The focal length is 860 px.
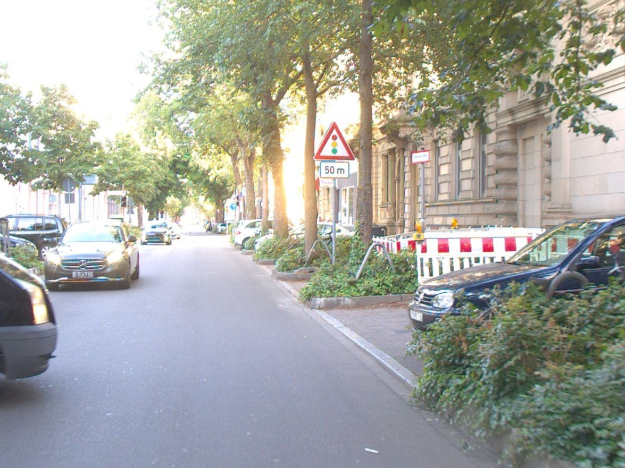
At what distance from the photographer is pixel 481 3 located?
312 inches

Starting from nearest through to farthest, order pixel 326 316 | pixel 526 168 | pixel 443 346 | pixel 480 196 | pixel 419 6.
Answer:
pixel 443 346, pixel 419 6, pixel 326 316, pixel 526 168, pixel 480 196

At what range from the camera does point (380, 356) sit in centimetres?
980

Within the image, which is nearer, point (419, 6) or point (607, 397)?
point (607, 397)

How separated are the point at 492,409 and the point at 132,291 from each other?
13.1m

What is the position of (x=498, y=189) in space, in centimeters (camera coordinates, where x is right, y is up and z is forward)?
(523, 120, 2455)

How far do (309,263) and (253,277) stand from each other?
154 cm

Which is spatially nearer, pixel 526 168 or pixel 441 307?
pixel 441 307

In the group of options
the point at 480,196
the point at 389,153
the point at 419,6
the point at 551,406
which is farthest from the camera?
the point at 389,153

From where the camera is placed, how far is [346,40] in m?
18.2

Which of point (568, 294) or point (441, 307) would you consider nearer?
point (568, 294)

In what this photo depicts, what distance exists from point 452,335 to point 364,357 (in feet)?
9.65

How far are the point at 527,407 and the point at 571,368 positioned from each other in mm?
933

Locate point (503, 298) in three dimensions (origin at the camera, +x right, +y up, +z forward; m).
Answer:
(1.63, -0.52, 7.45)

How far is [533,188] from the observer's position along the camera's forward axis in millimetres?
23370

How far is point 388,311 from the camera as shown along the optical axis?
47.4 ft

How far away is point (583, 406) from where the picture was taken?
494 cm

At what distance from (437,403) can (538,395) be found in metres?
1.48

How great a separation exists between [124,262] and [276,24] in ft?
22.8

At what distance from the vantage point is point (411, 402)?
7.41 metres

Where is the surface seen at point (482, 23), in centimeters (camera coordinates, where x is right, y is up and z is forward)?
(154, 184, 791)

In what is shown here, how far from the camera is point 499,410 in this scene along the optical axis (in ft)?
19.8

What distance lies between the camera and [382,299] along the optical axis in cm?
1514
